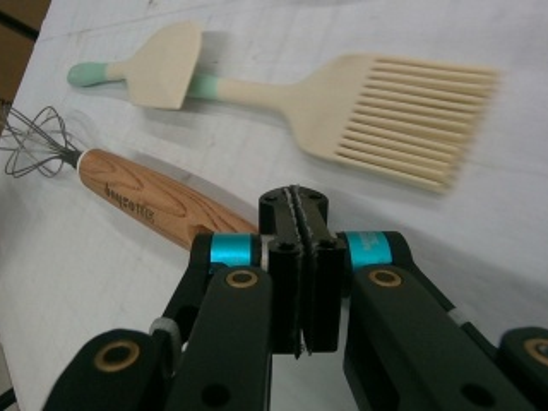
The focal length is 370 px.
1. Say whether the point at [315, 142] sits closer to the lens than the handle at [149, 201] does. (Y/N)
Y.
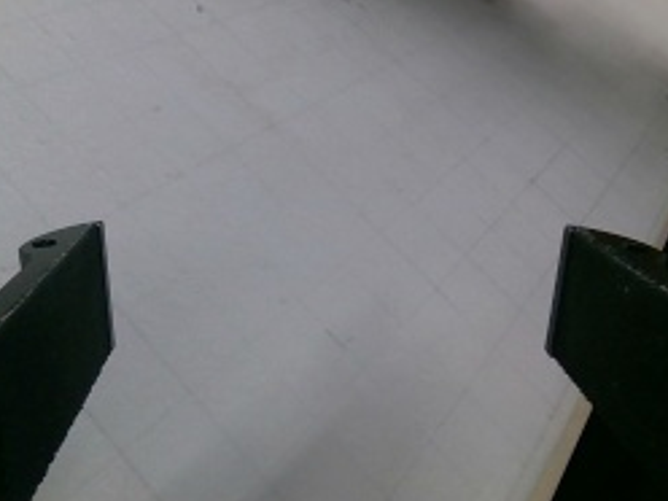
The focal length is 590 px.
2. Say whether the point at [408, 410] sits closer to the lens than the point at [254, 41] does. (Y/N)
Y.
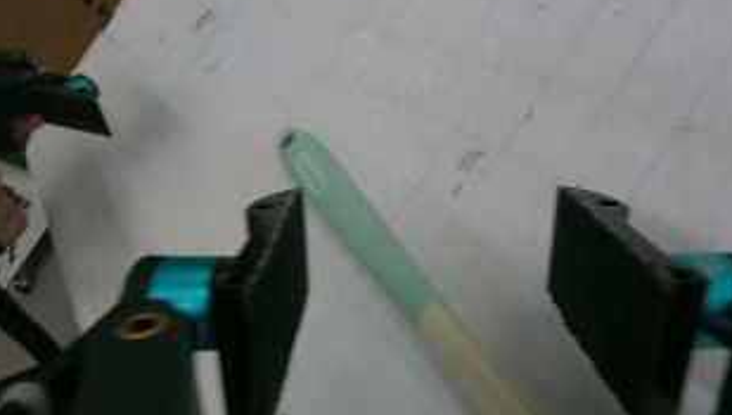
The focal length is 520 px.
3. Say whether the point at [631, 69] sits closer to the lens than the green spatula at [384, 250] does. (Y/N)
Y.
